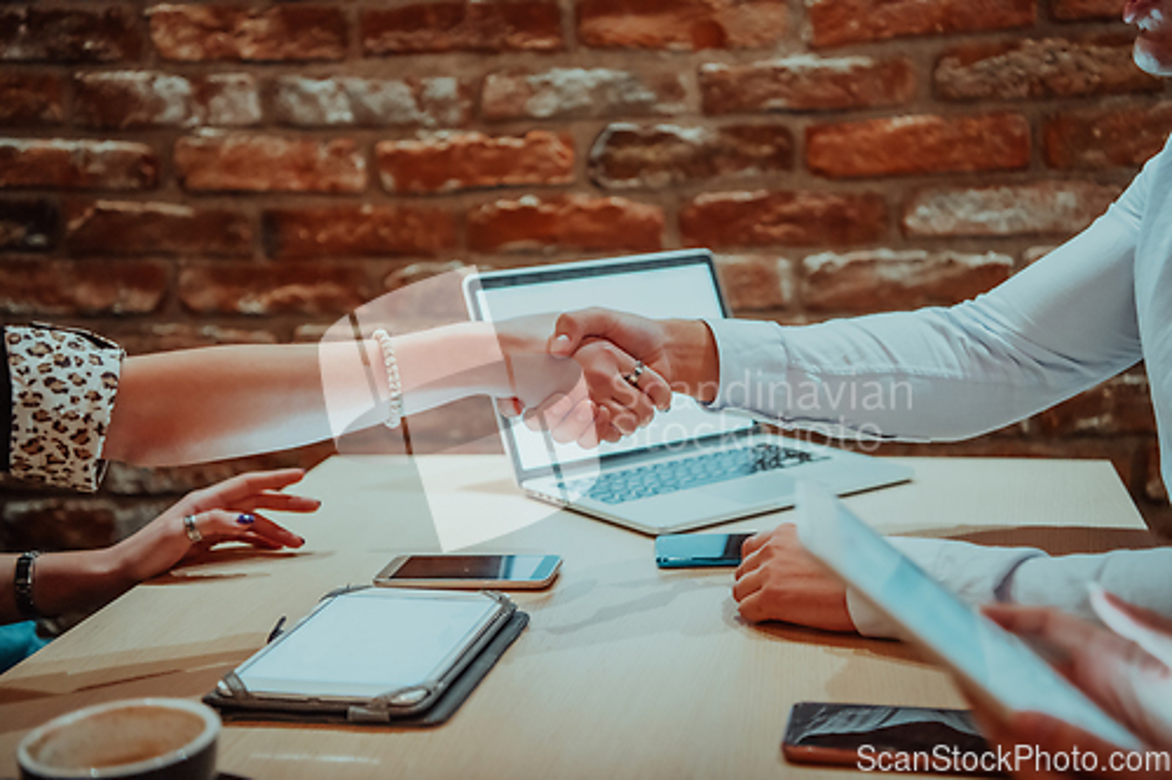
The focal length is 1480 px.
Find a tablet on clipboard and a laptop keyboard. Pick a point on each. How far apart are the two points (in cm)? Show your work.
Tablet on clipboard: at (943, 619), depth ≈ 80.3 cm
Laptop keyboard: at (690, 471), depth ≈ 138.8 cm
Difference in the image plane ≈ 10.7 cm
Depth difference = 138.8 − 80.3 = 58.5 cm
Total distance = √(difference in the image plane² + depth difference²) = √(10.7² + 58.5²) = 59.5 cm
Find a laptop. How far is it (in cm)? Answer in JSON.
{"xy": [680, 436], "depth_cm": 149.1}
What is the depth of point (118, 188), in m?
1.686
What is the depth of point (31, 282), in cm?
170.7
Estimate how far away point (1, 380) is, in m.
1.174
